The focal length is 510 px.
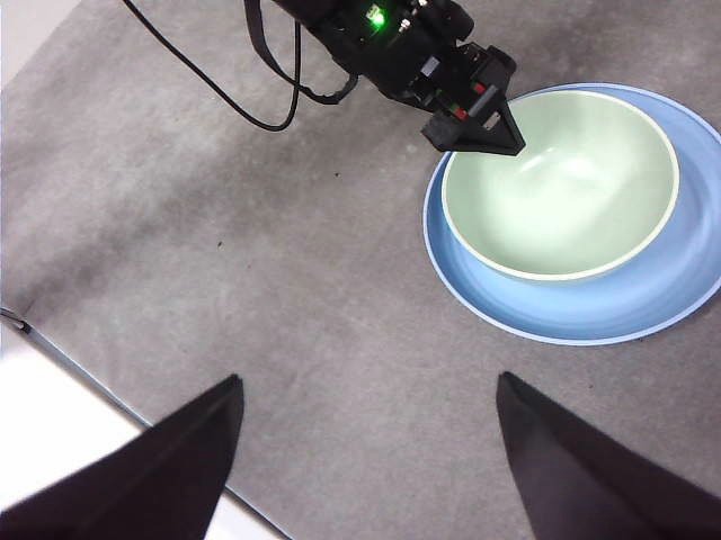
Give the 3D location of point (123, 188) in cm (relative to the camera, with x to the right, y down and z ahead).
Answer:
(-25.3, -8.3, 52.5)

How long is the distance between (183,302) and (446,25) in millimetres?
306

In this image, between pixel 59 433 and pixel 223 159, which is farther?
pixel 223 159

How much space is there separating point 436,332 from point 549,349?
0.245ft

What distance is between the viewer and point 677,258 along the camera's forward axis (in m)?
0.33

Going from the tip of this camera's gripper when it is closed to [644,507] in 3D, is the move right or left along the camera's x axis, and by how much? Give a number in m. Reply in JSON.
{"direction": "right", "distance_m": 0.036}

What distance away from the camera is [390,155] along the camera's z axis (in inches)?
17.16

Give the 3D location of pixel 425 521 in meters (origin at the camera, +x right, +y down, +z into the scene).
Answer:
(0.034, 0.154, 0.309)

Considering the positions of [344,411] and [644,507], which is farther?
[344,411]

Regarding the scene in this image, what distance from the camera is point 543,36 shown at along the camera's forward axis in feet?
1.44

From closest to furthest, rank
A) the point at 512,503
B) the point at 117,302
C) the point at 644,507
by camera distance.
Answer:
1. the point at 644,507
2. the point at 512,503
3. the point at 117,302

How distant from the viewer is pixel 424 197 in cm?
40.8

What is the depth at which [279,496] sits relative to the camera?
343 mm

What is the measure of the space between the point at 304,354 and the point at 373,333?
0.181 ft

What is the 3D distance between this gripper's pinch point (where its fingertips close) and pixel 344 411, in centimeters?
24.2

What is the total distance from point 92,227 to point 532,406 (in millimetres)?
521

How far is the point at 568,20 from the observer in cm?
43.9

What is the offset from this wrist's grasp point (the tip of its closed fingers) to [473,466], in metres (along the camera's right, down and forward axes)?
(0.063, 0.092, 0.191)

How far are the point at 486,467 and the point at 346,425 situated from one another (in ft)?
0.31

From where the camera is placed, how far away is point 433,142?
0.32m

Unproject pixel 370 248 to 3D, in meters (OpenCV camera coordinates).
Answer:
(0.000, -0.016, 0.403)

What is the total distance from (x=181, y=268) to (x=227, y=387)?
36.9cm

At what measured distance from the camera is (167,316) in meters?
0.44

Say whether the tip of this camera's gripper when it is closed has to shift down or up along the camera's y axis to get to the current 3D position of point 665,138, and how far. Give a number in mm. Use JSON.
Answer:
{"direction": "up", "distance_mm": 106}

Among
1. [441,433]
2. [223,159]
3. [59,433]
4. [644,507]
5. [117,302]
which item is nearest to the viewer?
[644,507]

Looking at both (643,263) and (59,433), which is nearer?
(643,263)

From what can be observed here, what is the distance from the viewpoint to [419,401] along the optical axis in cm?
34.0
